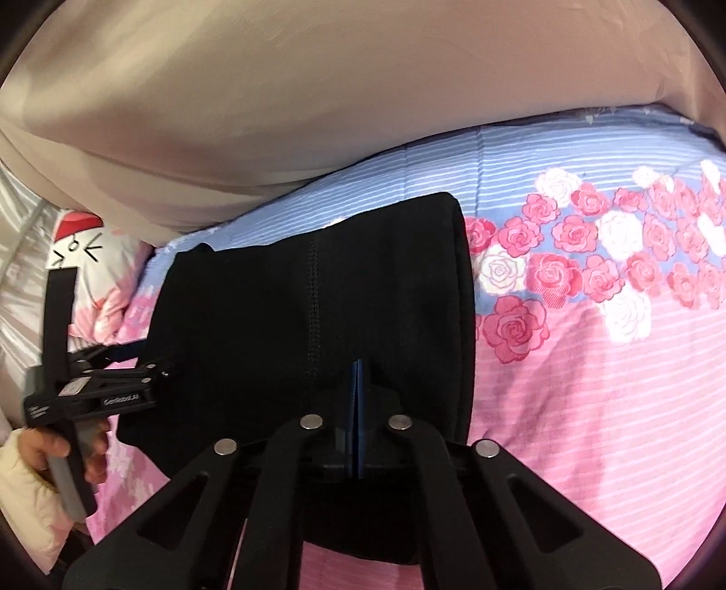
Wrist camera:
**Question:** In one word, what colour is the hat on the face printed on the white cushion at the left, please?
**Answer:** Red

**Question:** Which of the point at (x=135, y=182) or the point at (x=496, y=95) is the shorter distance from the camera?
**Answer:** The point at (x=496, y=95), I think.

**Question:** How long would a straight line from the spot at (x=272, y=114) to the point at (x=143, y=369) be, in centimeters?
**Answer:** About 22 cm.

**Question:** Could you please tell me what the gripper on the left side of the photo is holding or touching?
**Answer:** It is at the edge of a piece of black fabric.

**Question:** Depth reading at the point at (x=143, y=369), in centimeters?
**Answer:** Maybe 16 cm.

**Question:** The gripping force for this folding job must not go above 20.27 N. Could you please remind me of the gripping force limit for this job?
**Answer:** The gripping force limit is 20.27 N.

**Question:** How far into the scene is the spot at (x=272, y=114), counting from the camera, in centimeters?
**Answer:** About 18 cm.

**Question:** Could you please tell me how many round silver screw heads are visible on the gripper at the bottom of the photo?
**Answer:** There are four round silver screw heads visible.

